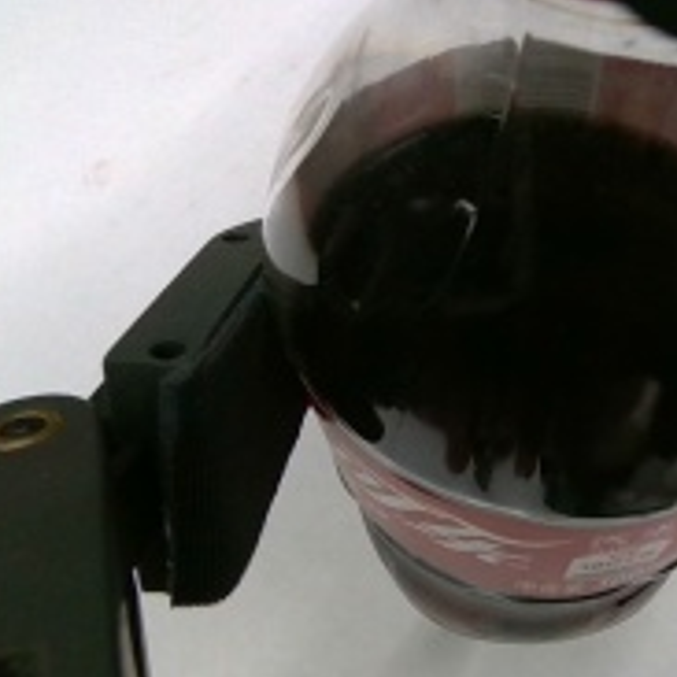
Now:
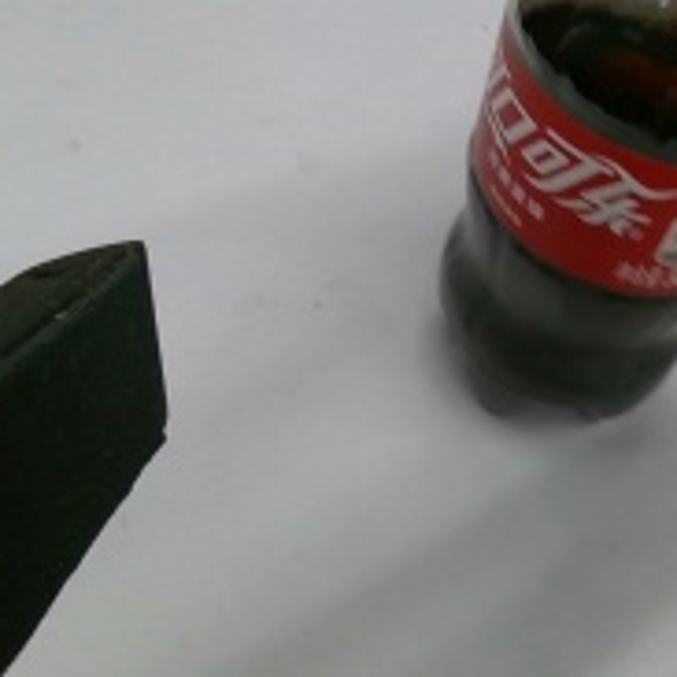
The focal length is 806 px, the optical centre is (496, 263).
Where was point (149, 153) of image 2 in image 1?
out of view
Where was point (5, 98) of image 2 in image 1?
out of view
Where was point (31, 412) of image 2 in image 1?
on the gripper
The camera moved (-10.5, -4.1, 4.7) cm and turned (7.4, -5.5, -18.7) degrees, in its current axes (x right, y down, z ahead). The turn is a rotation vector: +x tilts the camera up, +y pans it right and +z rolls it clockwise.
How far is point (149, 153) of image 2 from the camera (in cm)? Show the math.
In image 1: out of view, so can't triangulate
Estimated depth ≈ 22.7 cm
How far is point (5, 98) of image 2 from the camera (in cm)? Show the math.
In image 1: out of view, so can't triangulate
Estimated depth ≈ 22.9 cm
